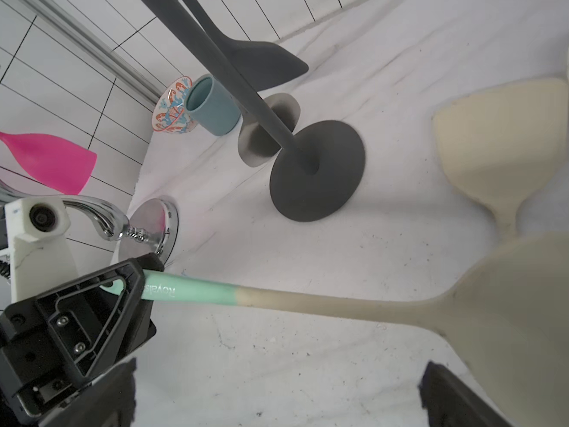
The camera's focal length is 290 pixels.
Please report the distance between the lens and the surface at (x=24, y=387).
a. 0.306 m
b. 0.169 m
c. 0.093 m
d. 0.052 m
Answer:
b.
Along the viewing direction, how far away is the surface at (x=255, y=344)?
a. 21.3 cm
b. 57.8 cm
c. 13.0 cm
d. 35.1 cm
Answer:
d.
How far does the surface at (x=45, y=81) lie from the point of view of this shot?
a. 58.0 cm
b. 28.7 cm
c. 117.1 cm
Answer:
a.
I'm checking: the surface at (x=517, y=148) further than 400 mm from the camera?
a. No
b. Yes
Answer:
a.
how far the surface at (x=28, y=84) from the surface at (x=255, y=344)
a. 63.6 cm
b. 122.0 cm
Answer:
a.
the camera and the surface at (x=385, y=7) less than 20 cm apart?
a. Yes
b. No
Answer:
b.
